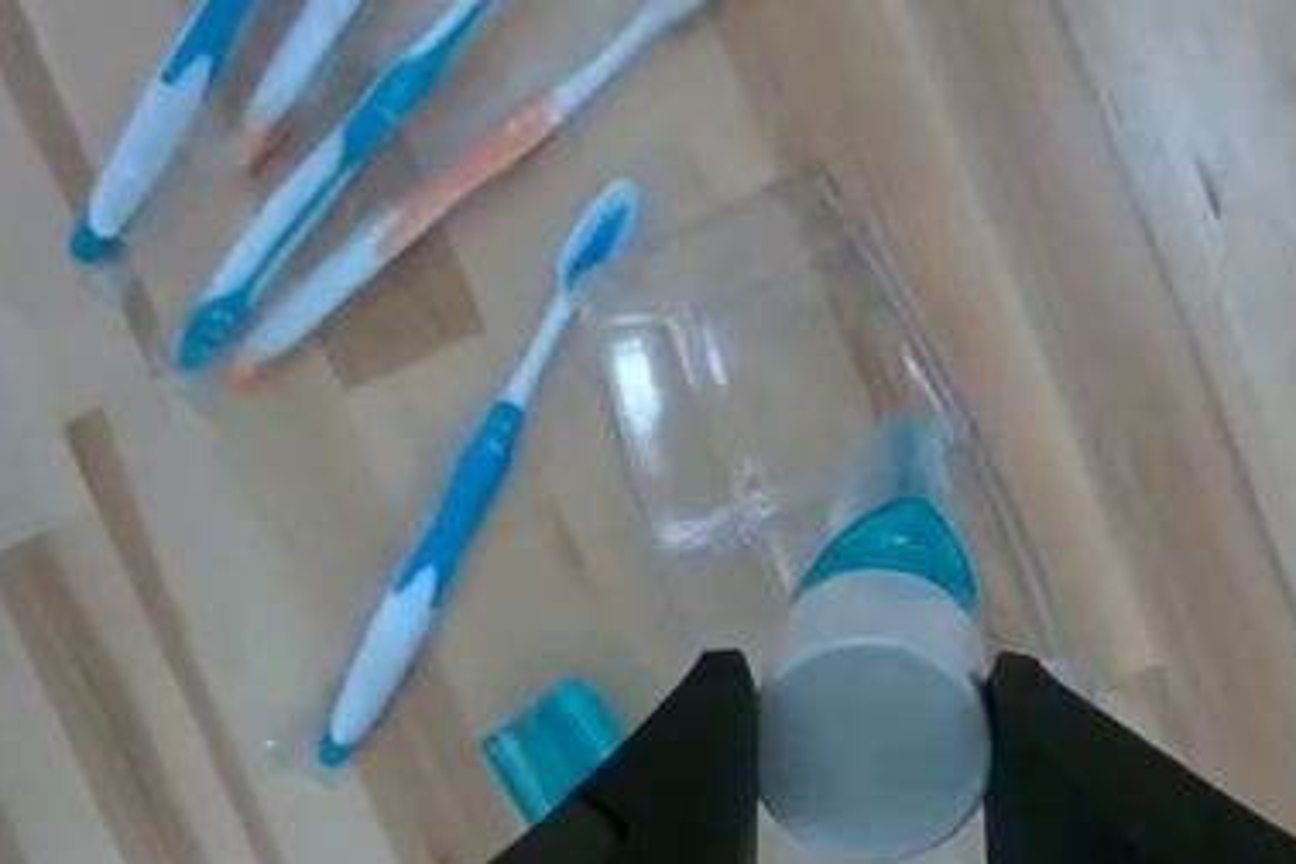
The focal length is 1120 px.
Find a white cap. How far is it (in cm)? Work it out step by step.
Position in the image: (872, 694)
Opposite edges: (874, 574), (874, 858)
Size in pixels = 858 - 574 = 284 px
True size ≈ 2.6 cm
Depth = focal length * true size / size in pixels = 1120 * 2.6 / 284 = 10.3 cm
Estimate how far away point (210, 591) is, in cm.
31.9
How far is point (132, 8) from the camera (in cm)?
29.9
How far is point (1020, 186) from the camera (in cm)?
26.8
